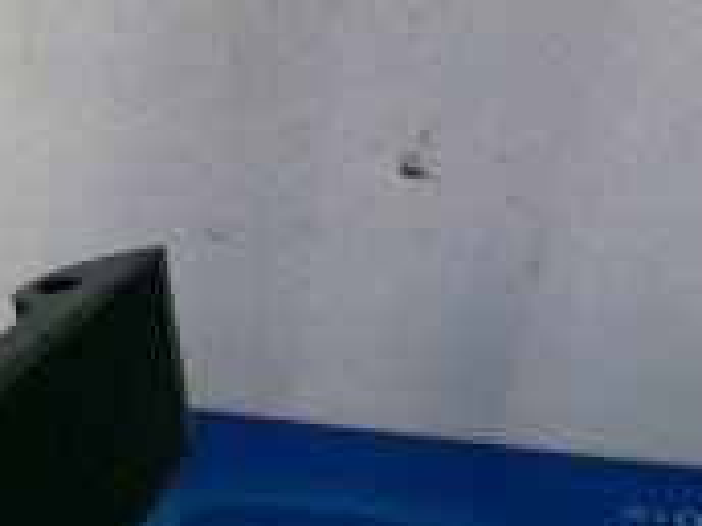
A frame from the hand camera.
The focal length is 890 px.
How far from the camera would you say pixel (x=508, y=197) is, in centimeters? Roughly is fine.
About 24 centimeters.
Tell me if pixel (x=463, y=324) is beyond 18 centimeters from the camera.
Yes.
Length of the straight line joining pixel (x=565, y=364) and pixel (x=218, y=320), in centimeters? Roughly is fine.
About 10 centimeters.
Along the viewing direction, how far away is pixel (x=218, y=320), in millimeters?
About 271 millimeters.
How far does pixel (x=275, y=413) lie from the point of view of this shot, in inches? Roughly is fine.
About 11 inches.
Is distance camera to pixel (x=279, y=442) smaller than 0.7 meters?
Yes.
